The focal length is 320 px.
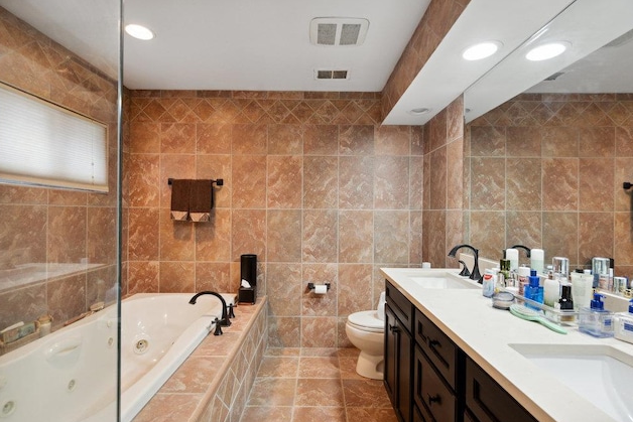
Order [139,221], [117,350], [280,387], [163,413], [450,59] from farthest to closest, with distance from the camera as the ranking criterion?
[139,221] > [280,387] > [450,59] > [163,413] > [117,350]

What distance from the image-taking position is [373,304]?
2.94m

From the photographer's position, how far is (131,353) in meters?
2.23

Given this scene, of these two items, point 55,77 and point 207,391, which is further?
point 207,391

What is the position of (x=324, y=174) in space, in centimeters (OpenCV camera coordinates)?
(7, -33, 292)

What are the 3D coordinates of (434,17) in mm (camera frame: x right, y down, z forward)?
(583, -954, 1570)

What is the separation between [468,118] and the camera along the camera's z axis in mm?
2044

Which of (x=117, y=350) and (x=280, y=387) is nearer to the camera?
(x=117, y=350)

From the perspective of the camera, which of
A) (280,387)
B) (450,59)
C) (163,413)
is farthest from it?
(280,387)

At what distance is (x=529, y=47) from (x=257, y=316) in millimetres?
2393

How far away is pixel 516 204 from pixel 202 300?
2372 mm

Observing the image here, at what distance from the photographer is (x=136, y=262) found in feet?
9.58

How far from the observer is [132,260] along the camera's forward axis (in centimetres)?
292

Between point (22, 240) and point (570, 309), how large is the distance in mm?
1604

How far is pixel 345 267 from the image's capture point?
116 inches

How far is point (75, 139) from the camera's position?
73 centimetres

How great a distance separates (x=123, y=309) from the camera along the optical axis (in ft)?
8.14

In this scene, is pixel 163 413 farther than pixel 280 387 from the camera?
No

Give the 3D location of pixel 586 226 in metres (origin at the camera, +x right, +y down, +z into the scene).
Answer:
(1.04, 0.06, 1.23)

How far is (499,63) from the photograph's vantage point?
1696 mm

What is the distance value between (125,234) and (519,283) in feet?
9.96

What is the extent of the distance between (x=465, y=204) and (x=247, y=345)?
1741 mm

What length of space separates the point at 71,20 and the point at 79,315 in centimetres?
67
